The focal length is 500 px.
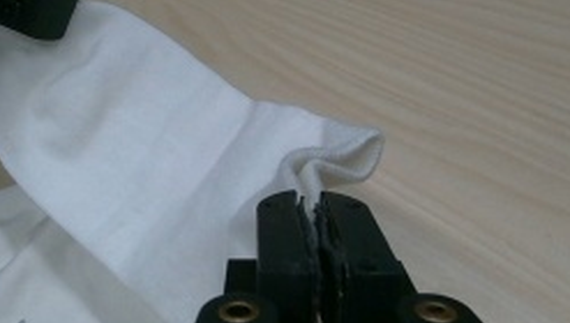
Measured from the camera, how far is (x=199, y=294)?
0.448 ft

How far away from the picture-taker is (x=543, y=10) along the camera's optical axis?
28.0cm

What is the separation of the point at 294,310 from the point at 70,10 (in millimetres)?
162

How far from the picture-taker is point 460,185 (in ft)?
0.710

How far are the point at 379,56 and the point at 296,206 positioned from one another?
18.5cm

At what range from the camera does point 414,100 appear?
24.8 cm

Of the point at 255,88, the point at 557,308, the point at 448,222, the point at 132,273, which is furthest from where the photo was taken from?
the point at 255,88

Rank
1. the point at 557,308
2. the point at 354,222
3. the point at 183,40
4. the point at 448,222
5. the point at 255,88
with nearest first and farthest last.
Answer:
the point at 354,222 → the point at 557,308 → the point at 448,222 → the point at 255,88 → the point at 183,40

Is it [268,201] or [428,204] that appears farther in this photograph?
[428,204]

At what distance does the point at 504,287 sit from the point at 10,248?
20.1 cm

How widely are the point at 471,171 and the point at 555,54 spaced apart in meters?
0.088

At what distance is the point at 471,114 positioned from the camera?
0.240 meters

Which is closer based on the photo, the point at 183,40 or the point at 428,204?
the point at 428,204

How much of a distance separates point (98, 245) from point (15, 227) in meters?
0.076

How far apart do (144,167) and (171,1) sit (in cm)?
17.9

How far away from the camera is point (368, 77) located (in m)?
0.261

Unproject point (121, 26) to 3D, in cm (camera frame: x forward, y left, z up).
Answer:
(19.5, 6.3, 5.2)

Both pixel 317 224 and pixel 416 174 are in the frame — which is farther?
pixel 416 174

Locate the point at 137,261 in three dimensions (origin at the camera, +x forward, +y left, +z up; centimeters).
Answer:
(15.5, 4.7, -3.2)

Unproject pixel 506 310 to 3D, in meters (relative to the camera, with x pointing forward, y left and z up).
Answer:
(0.181, -0.080, -0.054)

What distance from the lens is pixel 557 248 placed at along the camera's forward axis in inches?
7.67

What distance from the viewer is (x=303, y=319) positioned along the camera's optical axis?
7.7cm

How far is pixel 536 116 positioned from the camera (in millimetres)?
236
